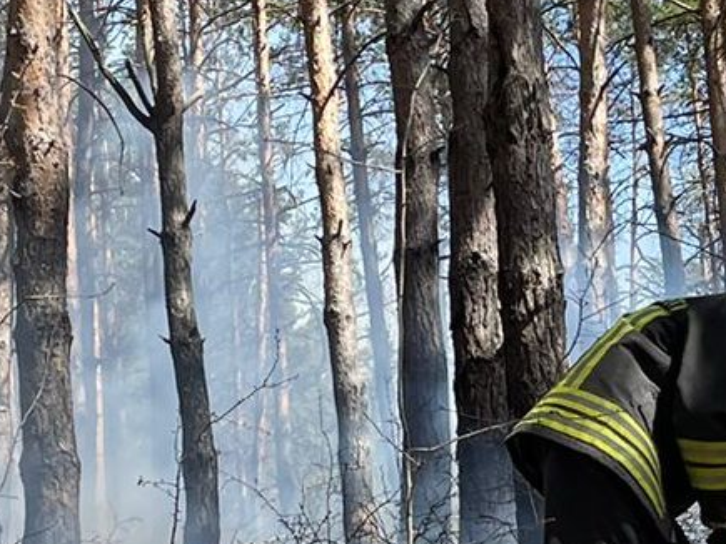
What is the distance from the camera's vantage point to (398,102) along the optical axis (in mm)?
10250

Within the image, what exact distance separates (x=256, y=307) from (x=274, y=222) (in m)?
11.1

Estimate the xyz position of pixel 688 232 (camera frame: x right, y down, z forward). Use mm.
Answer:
(4089, -485, 21187)

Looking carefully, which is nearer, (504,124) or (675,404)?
(675,404)

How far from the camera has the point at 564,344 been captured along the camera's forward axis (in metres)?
7.12

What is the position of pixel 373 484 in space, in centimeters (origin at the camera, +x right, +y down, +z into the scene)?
(10, 168, 1343)

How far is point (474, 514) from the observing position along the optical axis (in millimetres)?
8825

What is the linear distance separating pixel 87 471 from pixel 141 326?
4.46m

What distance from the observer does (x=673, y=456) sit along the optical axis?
4925mm

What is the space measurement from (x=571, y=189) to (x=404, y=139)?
16.3 m

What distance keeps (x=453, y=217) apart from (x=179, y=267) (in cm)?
408

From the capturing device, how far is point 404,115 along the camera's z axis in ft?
33.6

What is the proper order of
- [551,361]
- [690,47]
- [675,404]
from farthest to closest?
1. [690,47]
2. [551,361]
3. [675,404]

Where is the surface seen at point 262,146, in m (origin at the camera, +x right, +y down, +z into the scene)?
(-1.81, -2.34, 32.80)

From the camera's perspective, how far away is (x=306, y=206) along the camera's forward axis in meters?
33.3

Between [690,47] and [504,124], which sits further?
[690,47]

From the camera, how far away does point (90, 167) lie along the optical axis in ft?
125

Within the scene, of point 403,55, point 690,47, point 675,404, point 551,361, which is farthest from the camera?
point 690,47

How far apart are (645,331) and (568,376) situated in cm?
26

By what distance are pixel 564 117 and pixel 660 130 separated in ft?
27.8

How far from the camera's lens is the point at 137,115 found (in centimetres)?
1126

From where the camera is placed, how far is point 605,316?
21026 millimetres
